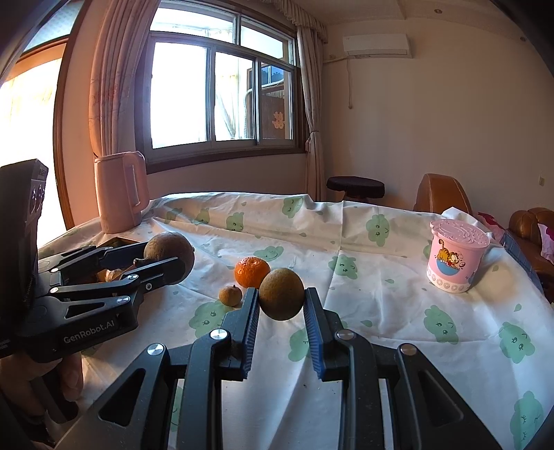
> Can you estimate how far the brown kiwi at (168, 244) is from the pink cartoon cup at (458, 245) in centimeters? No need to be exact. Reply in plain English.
Measured point to point, the pink cartoon cup at (458, 245) and the brown kiwi at (168, 244) are 32 centimeters apart.
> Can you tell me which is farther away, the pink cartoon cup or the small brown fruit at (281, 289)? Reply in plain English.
When the pink cartoon cup and the small brown fruit at (281, 289) are compared by camera distance, the farther is the pink cartoon cup.
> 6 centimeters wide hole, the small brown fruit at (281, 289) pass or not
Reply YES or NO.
YES
